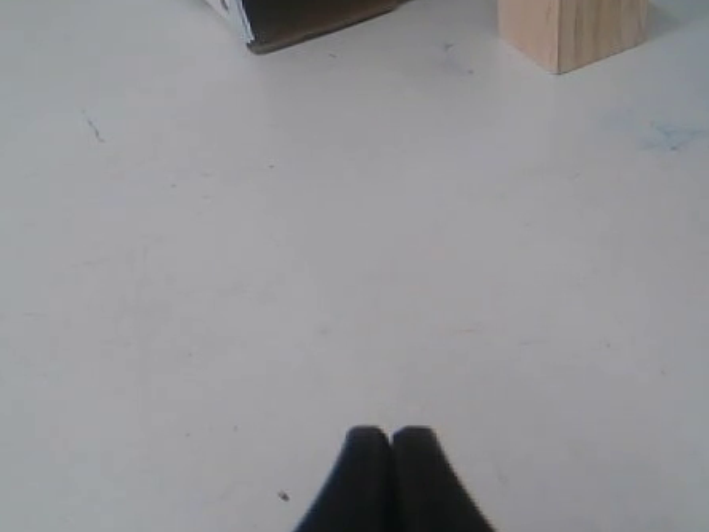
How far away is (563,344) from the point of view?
29.6 cm

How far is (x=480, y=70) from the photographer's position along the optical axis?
461 millimetres

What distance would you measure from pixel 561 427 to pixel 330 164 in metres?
0.196

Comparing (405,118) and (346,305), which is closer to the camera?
(346,305)

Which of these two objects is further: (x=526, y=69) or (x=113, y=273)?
(x=526, y=69)

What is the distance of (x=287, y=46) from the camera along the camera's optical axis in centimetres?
51.1

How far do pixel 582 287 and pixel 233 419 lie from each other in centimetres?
14.9

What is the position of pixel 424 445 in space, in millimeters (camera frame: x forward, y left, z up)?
(109, -10, -25)

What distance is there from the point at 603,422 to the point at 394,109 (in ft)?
0.765

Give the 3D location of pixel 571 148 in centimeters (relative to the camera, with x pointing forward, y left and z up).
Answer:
(39.2, -10.9, 5.9)

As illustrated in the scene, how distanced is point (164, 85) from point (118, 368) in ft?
0.769

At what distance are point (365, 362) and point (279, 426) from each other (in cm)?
4.2

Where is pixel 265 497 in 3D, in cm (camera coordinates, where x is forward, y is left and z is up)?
(26.4, 3.0, -7.8)

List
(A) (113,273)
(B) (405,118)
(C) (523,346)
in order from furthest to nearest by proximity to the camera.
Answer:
(B) (405,118)
(A) (113,273)
(C) (523,346)

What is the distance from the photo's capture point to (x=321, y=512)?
0.296 feet

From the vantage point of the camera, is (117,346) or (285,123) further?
(285,123)

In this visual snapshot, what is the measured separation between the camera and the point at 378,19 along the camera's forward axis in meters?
0.527

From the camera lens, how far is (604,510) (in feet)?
0.797

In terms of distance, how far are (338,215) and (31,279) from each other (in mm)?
144

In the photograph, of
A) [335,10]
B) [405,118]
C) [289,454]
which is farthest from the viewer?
[335,10]

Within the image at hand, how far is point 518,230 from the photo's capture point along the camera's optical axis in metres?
0.350

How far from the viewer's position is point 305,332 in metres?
0.320

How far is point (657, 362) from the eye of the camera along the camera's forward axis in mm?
285
